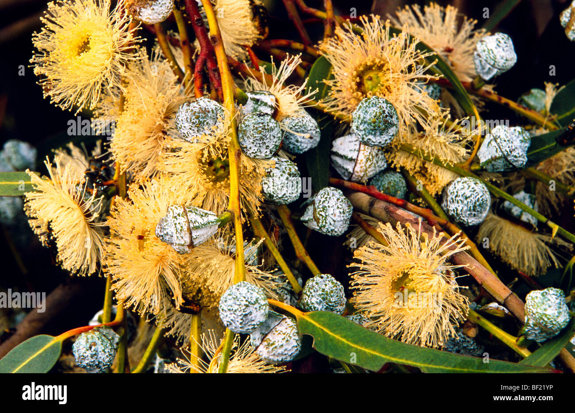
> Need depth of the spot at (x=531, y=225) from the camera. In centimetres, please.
30.1 centimetres.
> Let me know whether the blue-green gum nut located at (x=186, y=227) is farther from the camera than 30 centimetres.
No.
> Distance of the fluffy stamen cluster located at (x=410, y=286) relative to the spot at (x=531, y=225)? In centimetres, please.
7.8 centimetres.
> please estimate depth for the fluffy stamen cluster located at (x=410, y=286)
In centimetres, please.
26.0 centimetres.
